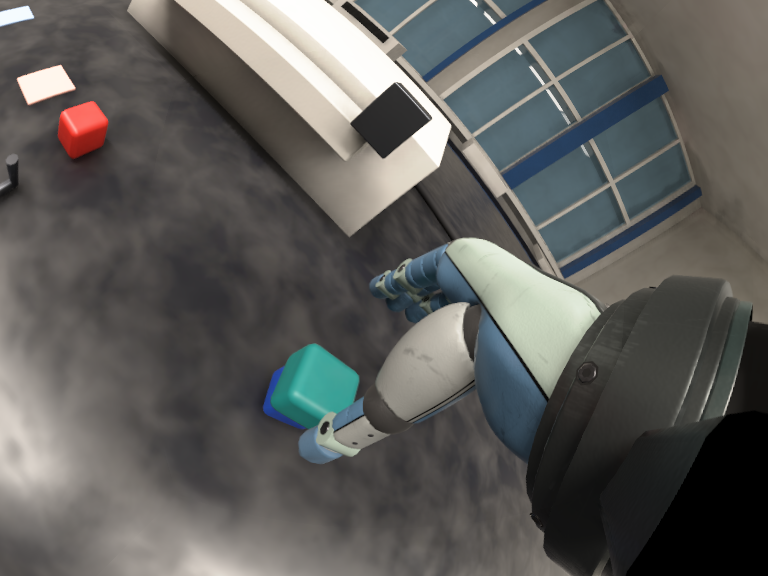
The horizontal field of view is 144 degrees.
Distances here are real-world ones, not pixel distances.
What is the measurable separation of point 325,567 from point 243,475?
0.087 metres

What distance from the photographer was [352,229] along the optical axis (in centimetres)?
33.7

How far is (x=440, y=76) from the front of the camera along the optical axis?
9.109ft

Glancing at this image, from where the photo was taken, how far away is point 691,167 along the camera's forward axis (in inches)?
91.49

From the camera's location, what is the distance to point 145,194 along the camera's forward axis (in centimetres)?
17.1

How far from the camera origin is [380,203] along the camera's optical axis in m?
0.311

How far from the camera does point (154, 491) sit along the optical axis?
10.2cm

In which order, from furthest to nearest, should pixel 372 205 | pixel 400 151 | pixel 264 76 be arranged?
pixel 372 205, pixel 400 151, pixel 264 76

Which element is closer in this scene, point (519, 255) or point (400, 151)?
point (400, 151)

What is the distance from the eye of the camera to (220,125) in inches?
10.28

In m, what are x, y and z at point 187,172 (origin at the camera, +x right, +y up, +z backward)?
(-0.166, 0.098, -0.209)

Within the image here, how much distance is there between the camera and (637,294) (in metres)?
0.043

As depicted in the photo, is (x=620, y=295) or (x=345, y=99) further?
(x=620, y=295)

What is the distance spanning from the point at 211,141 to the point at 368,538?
373 millimetres

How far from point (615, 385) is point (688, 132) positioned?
4.483 meters

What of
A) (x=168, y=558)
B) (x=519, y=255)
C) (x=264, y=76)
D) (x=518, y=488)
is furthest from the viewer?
(x=519, y=255)

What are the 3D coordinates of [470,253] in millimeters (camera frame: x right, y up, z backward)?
(29, 11, -98)

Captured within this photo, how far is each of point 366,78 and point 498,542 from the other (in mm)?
556

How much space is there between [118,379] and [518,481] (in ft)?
1.644

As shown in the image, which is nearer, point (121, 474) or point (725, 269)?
point (121, 474)

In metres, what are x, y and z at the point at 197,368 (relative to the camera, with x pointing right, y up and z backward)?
(-0.113, -0.049, -0.157)

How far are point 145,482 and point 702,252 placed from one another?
4.564m

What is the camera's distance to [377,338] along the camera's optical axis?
29.8 centimetres
